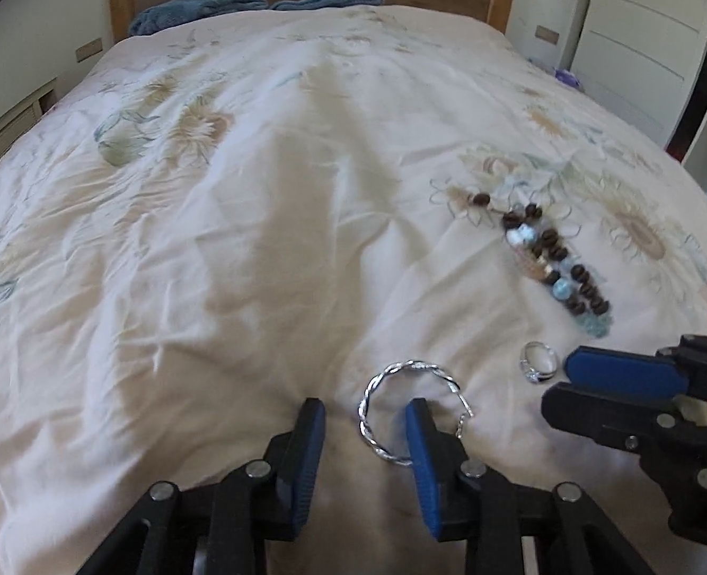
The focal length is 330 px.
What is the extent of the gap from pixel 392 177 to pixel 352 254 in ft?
0.241

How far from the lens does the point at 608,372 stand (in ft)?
0.327

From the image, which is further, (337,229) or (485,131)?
(485,131)

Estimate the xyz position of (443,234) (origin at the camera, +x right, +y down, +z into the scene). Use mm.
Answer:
(43, -26, 153)

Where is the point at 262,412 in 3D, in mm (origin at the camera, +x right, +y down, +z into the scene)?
(-28, 38, 92)

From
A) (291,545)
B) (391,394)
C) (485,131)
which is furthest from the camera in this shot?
(485,131)

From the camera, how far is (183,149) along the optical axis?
0.650 feet

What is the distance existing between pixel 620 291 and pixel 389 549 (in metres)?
0.171

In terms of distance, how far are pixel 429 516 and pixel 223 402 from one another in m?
0.066

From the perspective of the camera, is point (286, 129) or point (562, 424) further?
point (286, 129)

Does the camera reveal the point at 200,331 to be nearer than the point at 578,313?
Yes

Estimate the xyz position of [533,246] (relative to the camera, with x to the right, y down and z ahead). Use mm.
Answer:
(96, -24, 156)

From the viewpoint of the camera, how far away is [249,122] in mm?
179

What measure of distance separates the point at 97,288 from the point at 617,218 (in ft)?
1.053

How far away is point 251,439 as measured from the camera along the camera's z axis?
0.282ft

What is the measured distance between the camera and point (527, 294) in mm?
138

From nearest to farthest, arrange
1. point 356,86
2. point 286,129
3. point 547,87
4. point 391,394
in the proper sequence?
1. point 391,394
2. point 286,129
3. point 356,86
4. point 547,87

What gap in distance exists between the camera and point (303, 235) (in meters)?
0.127

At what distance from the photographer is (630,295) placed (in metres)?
0.134

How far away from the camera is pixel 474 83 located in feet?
1.185

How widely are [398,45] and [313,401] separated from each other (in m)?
0.678

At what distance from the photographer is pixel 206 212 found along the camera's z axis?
0.119 metres

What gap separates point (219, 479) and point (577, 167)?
1.050 feet
